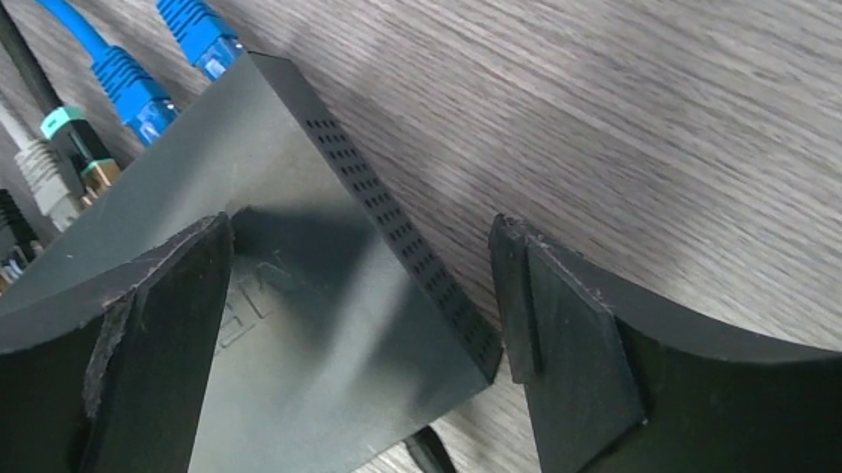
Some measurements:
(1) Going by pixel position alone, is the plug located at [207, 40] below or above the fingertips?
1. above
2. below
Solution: 1
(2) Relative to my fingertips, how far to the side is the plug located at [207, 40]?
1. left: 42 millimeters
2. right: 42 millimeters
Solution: 1
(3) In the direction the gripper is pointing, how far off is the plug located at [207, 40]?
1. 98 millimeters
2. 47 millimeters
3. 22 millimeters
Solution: 2
